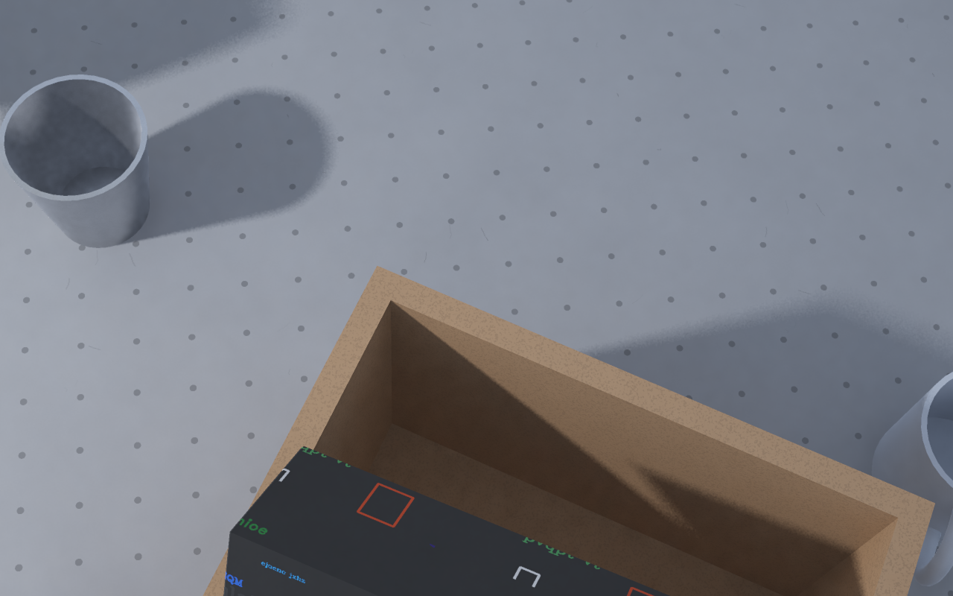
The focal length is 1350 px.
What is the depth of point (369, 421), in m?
0.672
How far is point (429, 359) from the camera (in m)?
0.638
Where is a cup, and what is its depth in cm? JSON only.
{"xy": [81, 157], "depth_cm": 79.0}
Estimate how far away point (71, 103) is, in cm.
75.2
